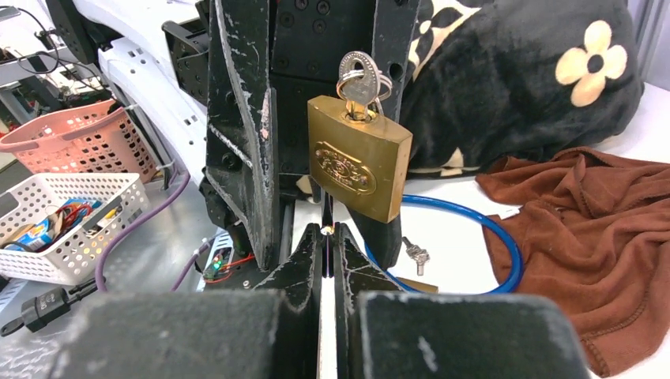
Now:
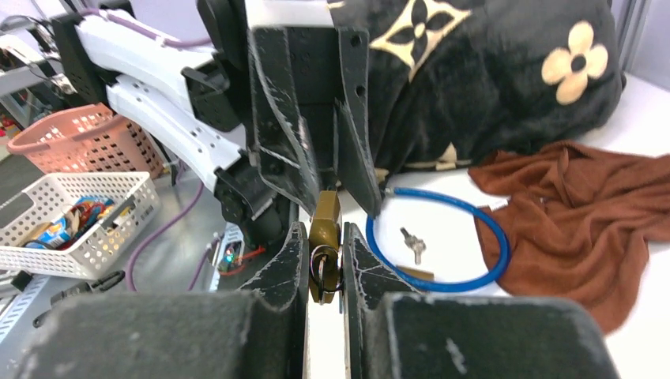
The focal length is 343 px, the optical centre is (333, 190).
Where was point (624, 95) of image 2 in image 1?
[643, 101]
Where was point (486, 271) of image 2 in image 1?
[496, 285]
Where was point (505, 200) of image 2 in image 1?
[516, 208]
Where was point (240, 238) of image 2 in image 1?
[230, 245]
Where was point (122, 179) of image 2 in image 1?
[112, 180]
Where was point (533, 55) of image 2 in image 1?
[547, 54]
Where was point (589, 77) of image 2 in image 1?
[607, 79]
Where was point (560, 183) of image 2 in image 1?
[577, 191]
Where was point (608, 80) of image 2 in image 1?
[627, 83]
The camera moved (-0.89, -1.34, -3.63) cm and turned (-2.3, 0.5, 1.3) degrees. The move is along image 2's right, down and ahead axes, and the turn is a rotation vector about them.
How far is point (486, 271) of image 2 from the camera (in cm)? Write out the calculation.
Match in image 1: (496, 285)
Lens distortion: small
Without the rotation = (496, 285) rotated by (2.3, -0.5, -1.3) degrees = (493, 266)
Shift in x = 493 - 486 = 7 px, too small to triangulate
Depth ≈ 42.0 cm
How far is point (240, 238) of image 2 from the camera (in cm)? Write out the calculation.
Match in image 1: (230, 245)
Lens distortion: small
Without the rotation = (230, 245) rotated by (2.3, -0.5, -1.3) degrees = (228, 233)
Shift in x = 228 - 240 = -12 px
Pixels from centre = 228 - 333 = -105 px
Depth = (focal length × move right - pixels from centre × move ahead) / shift = (343 × (-0.89) - (-105) × (-3.63)) / (-12) = (-305.27 - 381.15) / (-12) = -686.42 / (-12) = 57.2 cm
